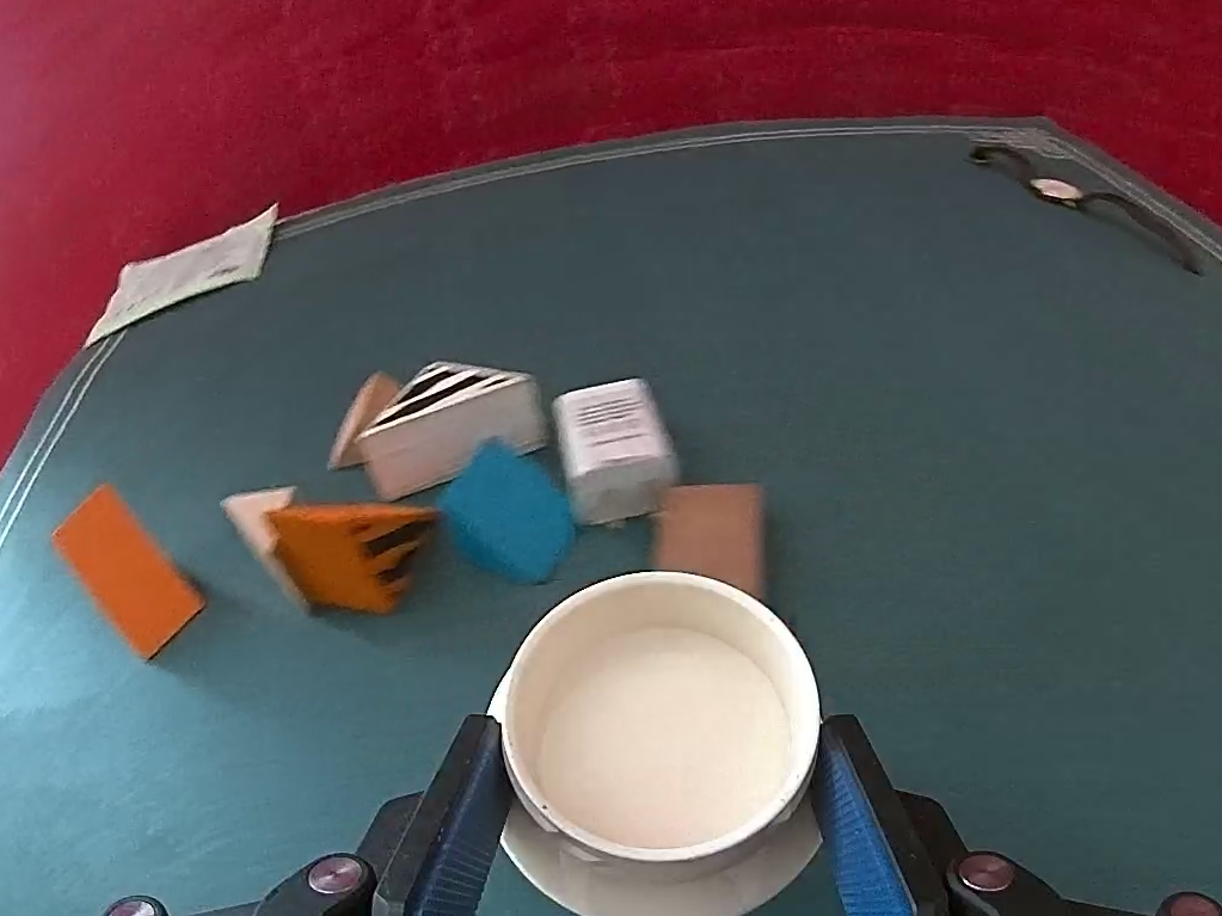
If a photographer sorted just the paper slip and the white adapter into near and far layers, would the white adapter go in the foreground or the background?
The foreground.

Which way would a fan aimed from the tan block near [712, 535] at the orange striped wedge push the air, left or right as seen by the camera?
Left.

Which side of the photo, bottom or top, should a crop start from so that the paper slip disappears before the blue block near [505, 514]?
Top.

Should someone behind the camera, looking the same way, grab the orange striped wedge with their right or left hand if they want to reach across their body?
Right.

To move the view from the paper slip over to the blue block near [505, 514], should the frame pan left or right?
Right.

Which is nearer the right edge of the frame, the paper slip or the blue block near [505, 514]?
The blue block.

